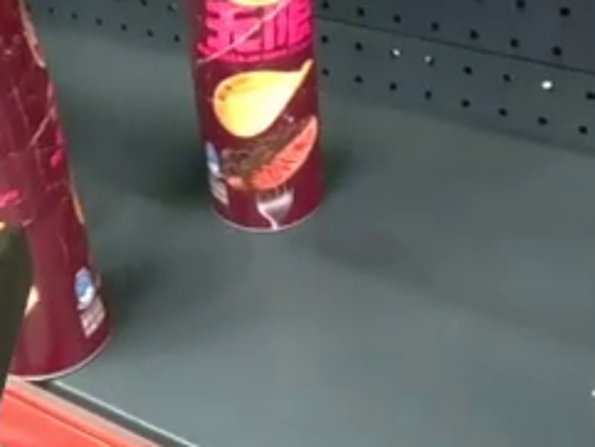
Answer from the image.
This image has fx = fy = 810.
[request] I'm trying to tell which is farther from the camera, the point at (220,146) or the point at (541,413).
[reply] point at (220,146)
[request] Give the depth of the point at (309,366) relative to the camera. (Unit: centimetres) Number only.
[reply] 37.9
[request] Camera distance of the point at (146,102), in centimetres? Number only.
[reply] 56.6
[request] Could you estimate how far the point at (561,384) is from the camera, in centimetres? Number only.
[reply] 36.7
[request] Checking: how far is the point at (578,280) from my camera right now, in centimetres? Number only.
[reply] 42.1
